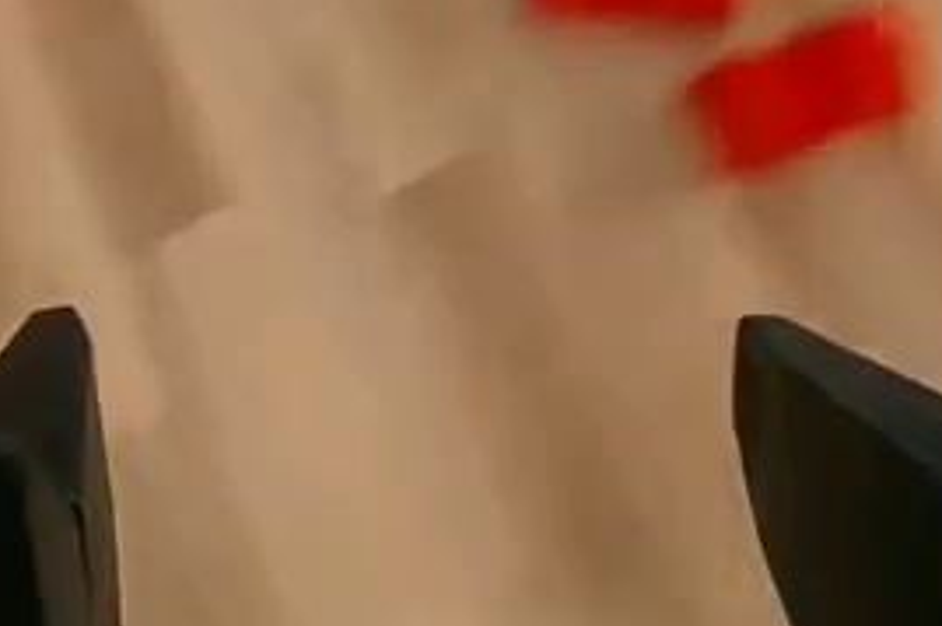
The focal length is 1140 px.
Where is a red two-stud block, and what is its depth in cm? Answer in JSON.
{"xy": [779, 99], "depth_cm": 31.1}
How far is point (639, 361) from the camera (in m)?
0.325
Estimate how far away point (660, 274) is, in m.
0.330
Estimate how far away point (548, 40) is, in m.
0.352
